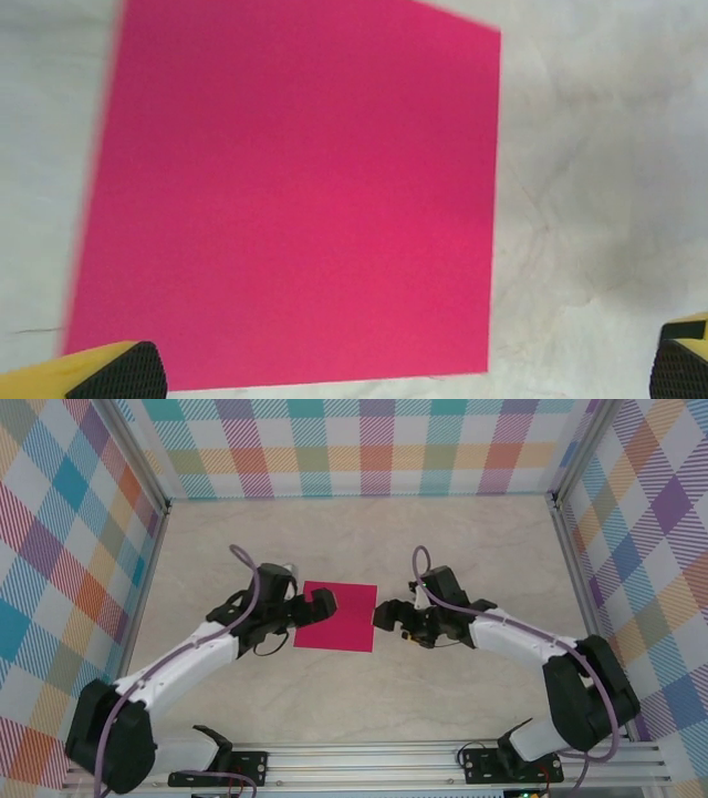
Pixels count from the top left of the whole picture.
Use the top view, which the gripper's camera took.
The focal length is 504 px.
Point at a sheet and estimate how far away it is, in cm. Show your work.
Location: (294, 163)
Opposite edges: (100, 134), (493, 201)
Size in the image = √((493 − 100)² + (201 − 134)²) = 399 px
Real size ≈ 18.6 cm
Depth = focal length × real size ÷ size in the image = 504 × 18.6 ÷ 399 = 23.5 cm
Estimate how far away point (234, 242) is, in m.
0.204
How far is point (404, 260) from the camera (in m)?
0.243
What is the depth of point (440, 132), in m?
0.262
